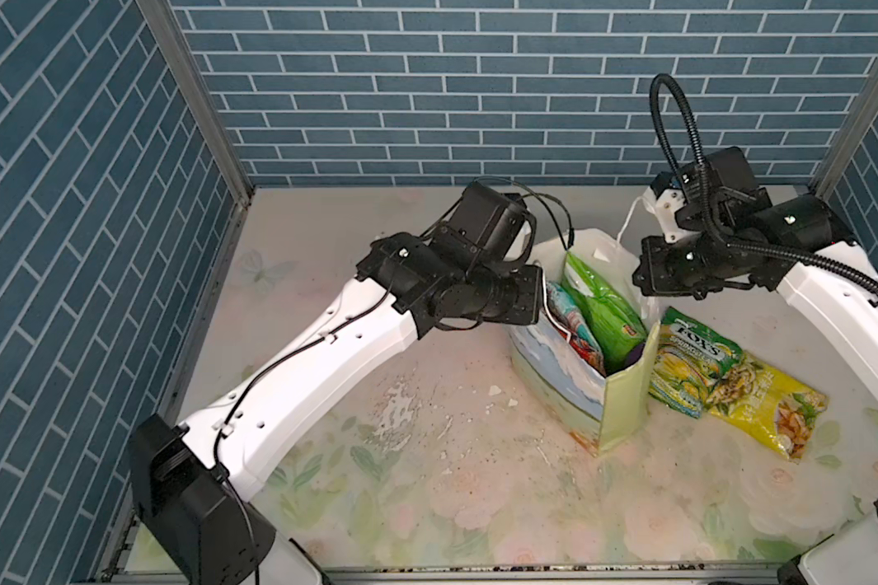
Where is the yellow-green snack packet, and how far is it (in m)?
(751, 395), 0.912 m
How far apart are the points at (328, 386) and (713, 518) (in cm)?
62.3
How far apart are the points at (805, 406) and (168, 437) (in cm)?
84.4
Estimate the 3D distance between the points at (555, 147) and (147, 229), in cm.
71.8
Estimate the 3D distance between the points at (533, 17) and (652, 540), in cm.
79.6
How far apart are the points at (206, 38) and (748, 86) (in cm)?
93.3
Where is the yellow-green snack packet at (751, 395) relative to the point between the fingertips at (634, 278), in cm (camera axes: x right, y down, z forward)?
20.1, 18.2, 12.4
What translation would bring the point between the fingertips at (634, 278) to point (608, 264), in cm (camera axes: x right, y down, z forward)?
-2.4, -1.7, 5.5
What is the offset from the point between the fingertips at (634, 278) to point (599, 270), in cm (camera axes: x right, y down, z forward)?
-3.3, -0.7, 7.8
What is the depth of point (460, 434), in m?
0.914
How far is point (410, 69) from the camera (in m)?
1.058
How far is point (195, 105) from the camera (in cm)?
108.1
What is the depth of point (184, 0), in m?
0.956
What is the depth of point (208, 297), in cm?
112.7
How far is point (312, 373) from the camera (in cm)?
46.0
